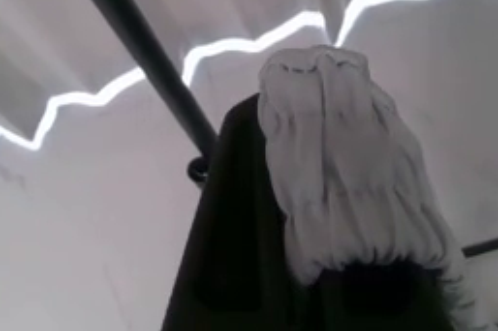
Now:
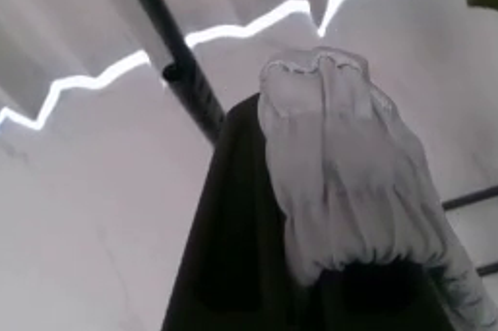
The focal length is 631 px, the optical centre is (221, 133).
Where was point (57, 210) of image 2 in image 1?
[55, 240]
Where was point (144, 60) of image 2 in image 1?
[145, 78]
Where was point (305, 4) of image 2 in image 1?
[319, 18]
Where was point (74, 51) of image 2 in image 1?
[71, 67]
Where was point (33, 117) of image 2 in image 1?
[29, 136]
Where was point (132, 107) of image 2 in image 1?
[132, 128]
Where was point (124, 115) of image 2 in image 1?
[126, 136]
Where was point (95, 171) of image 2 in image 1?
[96, 198]
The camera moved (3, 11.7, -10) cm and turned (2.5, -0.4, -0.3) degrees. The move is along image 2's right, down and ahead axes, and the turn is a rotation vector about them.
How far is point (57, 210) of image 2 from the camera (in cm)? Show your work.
Same point in image 1: (55, 240)
Lens distortion: small
Corrected for the turn = (55, 240) rotated by (-2.5, 0.4, 0.3) degrees = (58, 267)
Shift in y = 267 - 210 = 57 px
Pixels from centre = 267 - 133 = 134 px
Depth = (focal length * move down - pixels from centre * move ahead) / shift = (631 * 11.7 - 134 * (-10)) / 57 = (7382.7 - (-1340)) / 57 = 8722.7 / 57 = 153.0 cm
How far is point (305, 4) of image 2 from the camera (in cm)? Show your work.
Same point in image 1: (319, 18)
Lens distortion: small
Corrected for the turn = (319, 18) rotated by (-2.5, 0.4, 0.3) degrees = (323, 47)
Shift in y = 47 - 4 = 43 px
Pixels from centre = 47 - 133 = -86 px
Depth = (focal length * move down - pixels from centre * move ahead) / shift = (631 * 11.7 - (-86) * (-10)) / 43 = (7382.7 - 860) / 43 = 6522.7 / 43 = 151.7 cm
